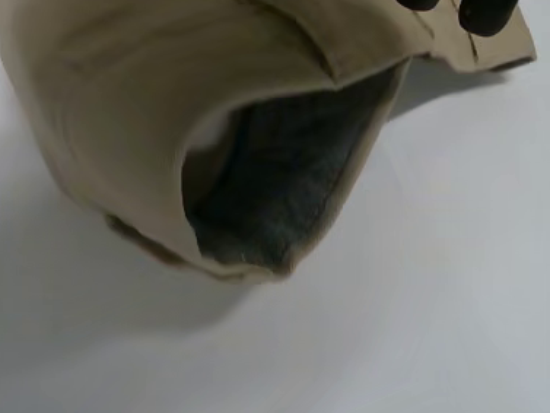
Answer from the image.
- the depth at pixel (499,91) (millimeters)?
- It's 471 millimeters away.
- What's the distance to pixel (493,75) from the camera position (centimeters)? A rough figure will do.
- It's about 47 centimeters away.
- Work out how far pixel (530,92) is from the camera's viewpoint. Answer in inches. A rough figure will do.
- Maybe 19 inches.
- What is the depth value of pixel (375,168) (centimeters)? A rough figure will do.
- Maybe 40 centimeters.
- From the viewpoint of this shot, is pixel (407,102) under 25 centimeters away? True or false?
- False.
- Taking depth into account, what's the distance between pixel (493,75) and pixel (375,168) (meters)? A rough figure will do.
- They're about 0.15 meters apart.
